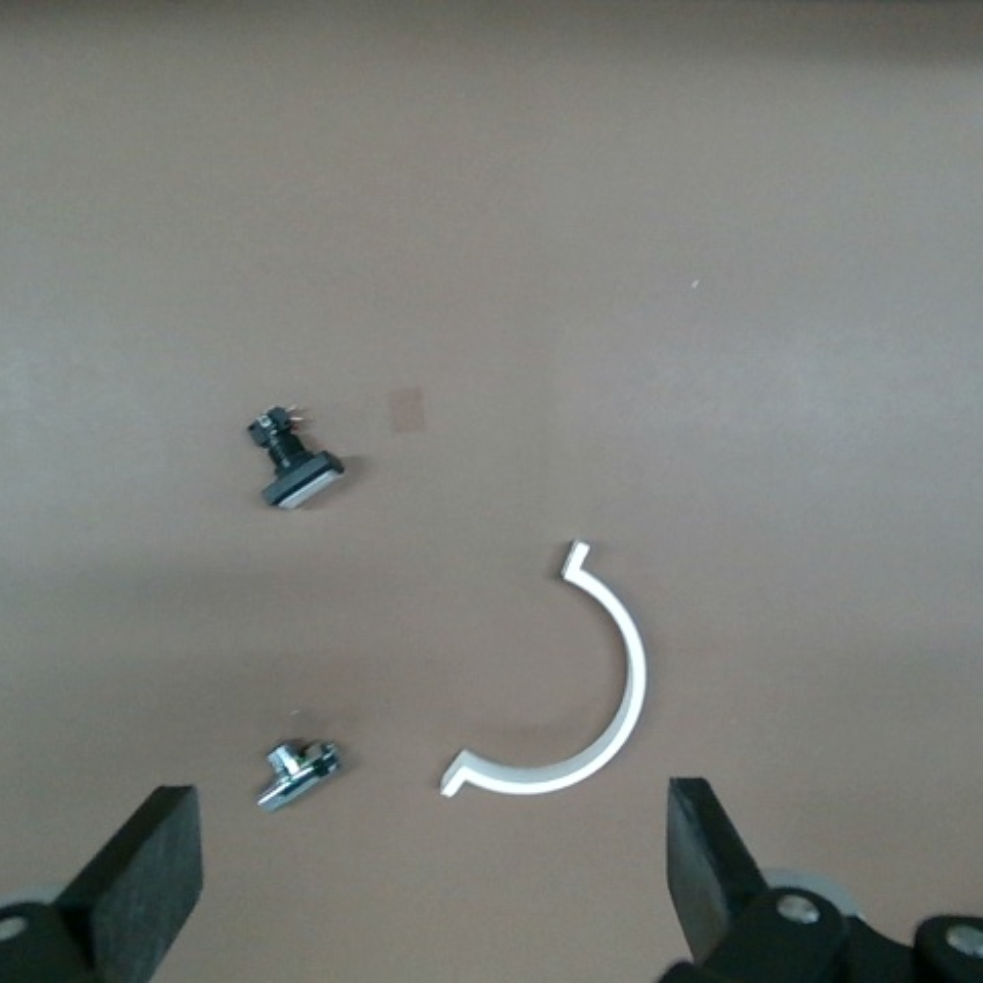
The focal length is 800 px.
I need the distance between the fingertips and the white curved strip.
Answer: 40.4 cm
